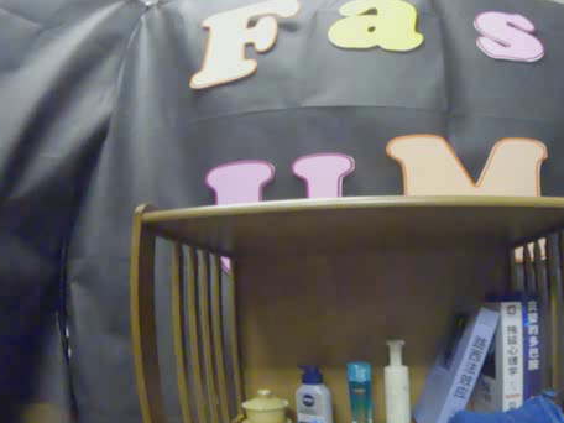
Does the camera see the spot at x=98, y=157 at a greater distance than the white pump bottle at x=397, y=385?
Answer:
yes
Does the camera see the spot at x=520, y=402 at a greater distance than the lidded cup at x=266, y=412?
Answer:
no
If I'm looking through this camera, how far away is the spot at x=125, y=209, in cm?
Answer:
Its depth is about 88.7 centimeters.
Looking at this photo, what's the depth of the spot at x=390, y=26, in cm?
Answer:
The camera is 97.1 centimeters from the spot at x=390, y=26.
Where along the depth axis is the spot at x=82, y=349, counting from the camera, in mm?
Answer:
Around 744 millimeters.
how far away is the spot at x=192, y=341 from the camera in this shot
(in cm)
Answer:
It's 57.3 centimeters away.
